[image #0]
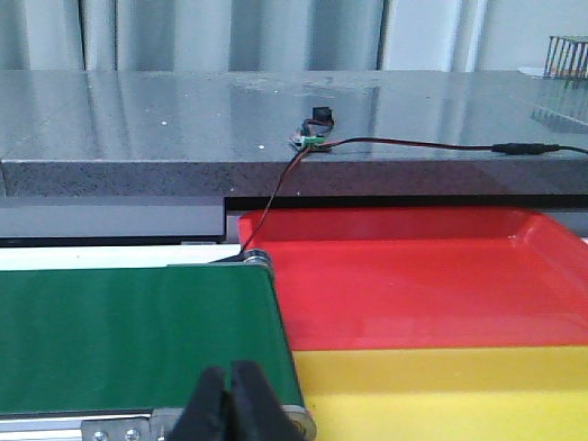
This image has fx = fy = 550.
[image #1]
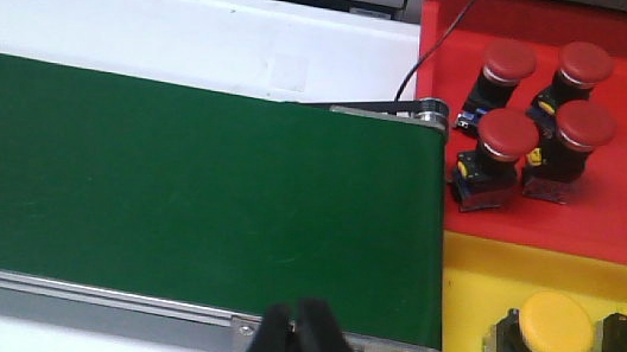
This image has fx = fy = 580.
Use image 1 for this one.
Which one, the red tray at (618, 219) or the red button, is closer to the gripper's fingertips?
red button
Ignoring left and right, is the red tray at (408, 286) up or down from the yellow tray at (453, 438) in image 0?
up
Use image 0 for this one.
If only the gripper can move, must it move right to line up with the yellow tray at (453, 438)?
Yep
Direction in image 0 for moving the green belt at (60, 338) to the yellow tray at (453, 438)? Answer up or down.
down
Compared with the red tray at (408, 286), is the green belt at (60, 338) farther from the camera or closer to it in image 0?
closer
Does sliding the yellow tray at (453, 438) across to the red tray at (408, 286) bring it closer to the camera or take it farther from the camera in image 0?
farther
